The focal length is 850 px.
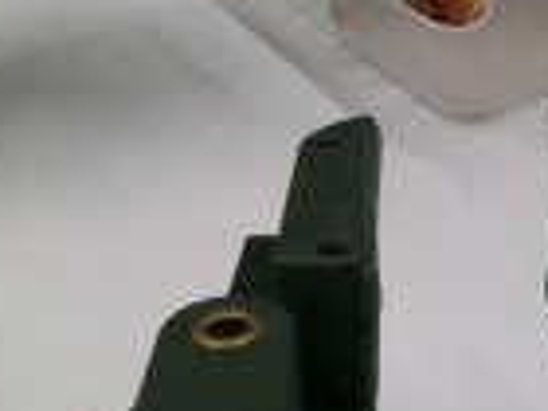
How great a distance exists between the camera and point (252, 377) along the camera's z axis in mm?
66

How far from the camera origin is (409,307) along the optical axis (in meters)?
0.294

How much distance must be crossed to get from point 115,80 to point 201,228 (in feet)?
0.429

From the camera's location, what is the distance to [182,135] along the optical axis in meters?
0.394

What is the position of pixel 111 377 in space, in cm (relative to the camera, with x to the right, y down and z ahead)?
(-5.1, 5.4, 28.8)

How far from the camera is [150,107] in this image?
414mm

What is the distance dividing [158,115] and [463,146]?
0.144m

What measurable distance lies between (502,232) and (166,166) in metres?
0.147

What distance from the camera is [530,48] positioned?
0.357 metres

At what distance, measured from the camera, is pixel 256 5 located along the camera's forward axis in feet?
1.592

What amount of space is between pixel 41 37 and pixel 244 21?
112mm

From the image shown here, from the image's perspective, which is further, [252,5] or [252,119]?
[252,5]

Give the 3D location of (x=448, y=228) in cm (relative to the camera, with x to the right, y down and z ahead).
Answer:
(6.7, 0.9, 32.1)

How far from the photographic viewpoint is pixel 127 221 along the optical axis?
0.350m

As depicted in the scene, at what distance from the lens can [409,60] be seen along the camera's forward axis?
379 mm

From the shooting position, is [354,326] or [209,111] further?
[209,111]

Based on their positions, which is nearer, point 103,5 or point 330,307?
point 330,307

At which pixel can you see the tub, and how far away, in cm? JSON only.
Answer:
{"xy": [546, 9], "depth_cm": 34.6}
